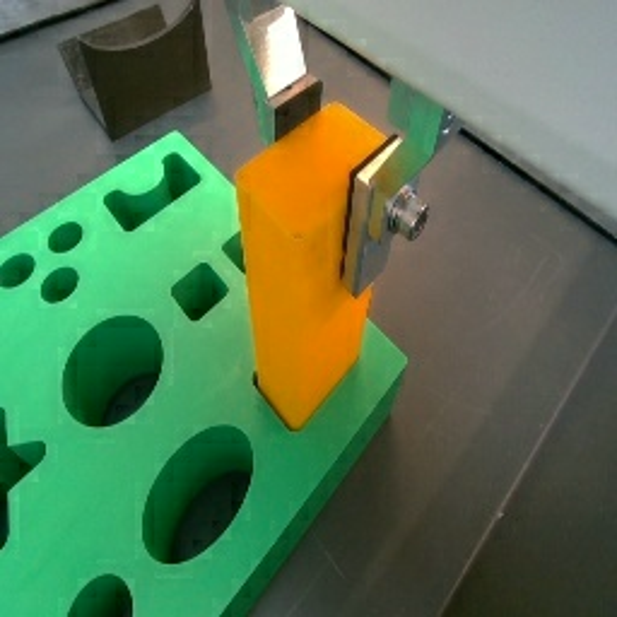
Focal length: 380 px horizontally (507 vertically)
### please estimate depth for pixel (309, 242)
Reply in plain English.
The distance between the lens and pixel (309, 242) is 0.113 meters.

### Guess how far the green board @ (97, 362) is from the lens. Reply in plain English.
The estimated depth of the green board @ (97, 362) from the camera is 0.224 meters.

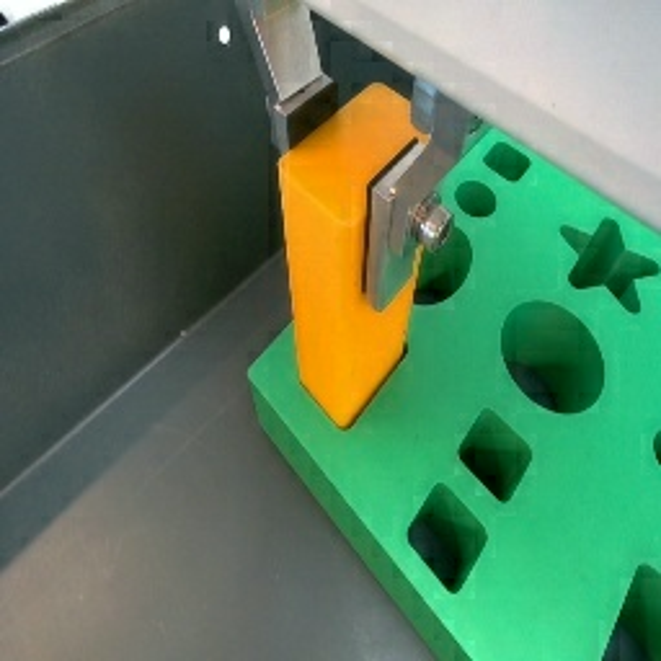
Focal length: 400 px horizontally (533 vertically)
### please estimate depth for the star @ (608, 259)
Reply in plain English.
The distance between the lens and the star @ (608, 259) is 0.253 meters.

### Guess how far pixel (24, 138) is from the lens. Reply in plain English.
The estimated depth of pixel (24, 138) from the camera is 0.187 meters.

